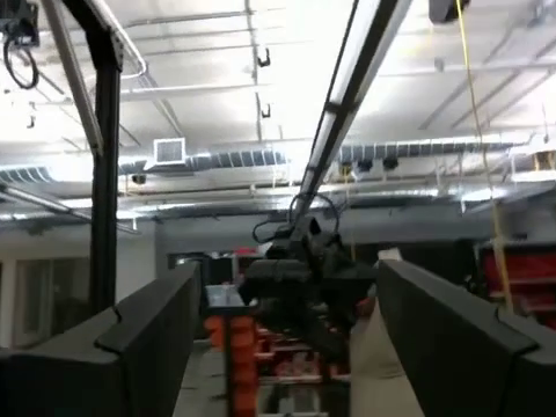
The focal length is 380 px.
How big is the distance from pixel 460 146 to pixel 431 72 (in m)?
1.439

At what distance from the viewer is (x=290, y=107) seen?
12.278ft

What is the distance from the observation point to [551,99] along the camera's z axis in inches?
154.92

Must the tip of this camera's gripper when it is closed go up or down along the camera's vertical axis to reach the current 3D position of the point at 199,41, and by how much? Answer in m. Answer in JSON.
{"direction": "up", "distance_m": 1.259}

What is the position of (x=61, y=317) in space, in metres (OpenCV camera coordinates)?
(-3.217, 1.630, 5.299)

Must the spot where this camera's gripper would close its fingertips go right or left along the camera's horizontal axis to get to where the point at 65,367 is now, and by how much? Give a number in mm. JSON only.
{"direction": "left", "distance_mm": 27}

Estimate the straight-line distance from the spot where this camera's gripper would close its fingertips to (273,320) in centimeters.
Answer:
47.9

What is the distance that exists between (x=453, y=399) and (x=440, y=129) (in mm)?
4873

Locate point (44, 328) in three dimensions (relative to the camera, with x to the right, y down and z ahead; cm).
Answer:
(-341.3, 175.4, 517.6)

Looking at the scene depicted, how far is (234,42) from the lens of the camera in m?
2.776

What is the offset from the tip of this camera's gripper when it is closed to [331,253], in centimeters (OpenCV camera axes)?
(6.9, 4.0, 39.9)

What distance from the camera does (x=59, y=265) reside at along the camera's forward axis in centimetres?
544.4

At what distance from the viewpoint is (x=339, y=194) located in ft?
18.030

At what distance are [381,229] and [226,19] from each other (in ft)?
12.582

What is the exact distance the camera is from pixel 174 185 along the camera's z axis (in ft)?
17.047

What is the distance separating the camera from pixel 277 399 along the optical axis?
221.6 cm

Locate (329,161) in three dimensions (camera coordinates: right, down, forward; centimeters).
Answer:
(42.8, -39.6, 321.8)

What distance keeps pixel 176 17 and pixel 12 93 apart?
170.3 cm

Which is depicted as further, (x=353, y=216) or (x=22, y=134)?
(x=353, y=216)

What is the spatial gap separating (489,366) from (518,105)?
4.808 meters

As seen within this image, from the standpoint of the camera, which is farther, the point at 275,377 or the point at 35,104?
the point at 35,104

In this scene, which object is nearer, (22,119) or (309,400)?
(309,400)

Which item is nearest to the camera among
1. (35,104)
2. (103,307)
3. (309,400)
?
(103,307)

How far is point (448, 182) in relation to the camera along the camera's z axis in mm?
5429

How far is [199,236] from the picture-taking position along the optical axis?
5.614 m

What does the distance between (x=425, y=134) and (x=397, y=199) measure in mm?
1370

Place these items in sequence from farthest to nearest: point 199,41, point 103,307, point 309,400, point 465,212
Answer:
point 465,212, point 199,41, point 309,400, point 103,307
